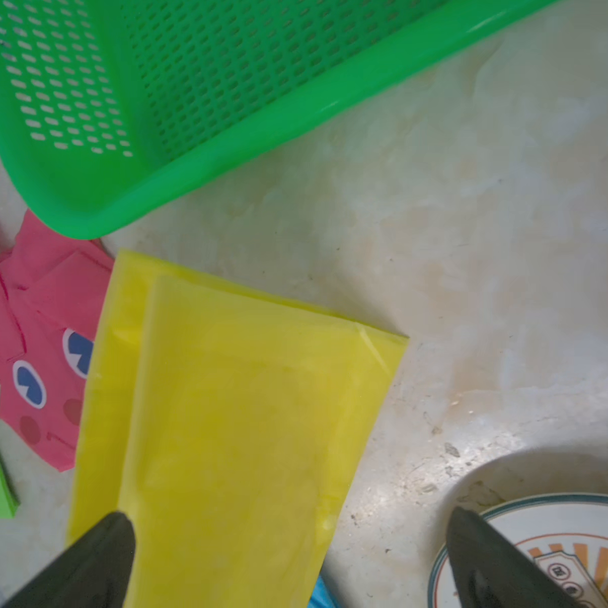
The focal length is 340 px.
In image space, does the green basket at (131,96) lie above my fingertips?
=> Yes.
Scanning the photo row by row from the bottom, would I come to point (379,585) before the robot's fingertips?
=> Yes.
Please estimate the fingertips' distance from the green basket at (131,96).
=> It measures 29.9 cm.
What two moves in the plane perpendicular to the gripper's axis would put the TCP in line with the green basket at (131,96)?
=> Go 12.8 cm left and 11.5 cm up.
